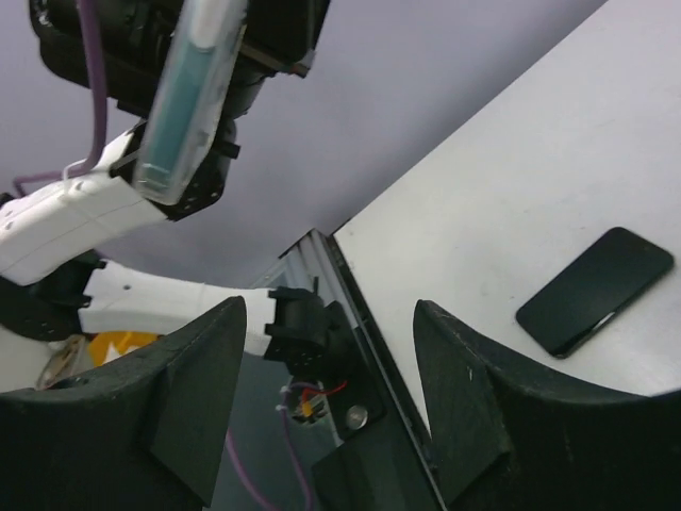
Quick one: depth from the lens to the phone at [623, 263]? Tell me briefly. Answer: The phone appears at a camera distance of 413 millimeters.
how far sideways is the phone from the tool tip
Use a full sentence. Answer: To be in line with the phone, the fingertips should slide 287 millimeters right.
